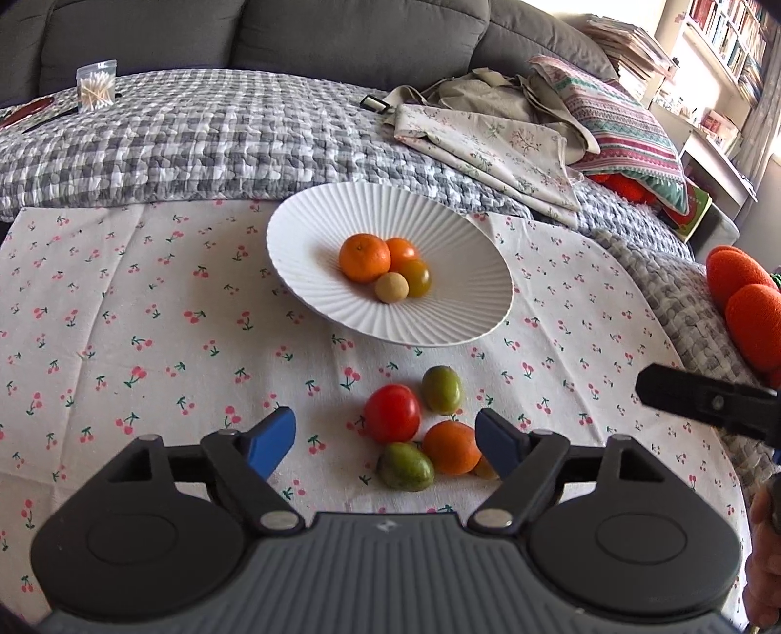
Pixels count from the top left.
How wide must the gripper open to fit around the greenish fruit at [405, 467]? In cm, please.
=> My estimate is 3.3 cm.
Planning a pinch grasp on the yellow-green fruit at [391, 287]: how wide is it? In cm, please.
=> Roughly 2.6 cm.
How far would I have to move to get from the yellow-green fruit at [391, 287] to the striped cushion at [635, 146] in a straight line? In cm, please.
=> ~64.6 cm
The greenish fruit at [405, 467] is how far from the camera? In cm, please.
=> Roughly 19.4 cm from the viewpoint.
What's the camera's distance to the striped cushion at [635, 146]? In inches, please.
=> 21.0 in, roughly.
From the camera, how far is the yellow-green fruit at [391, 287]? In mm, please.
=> That's 287 mm.
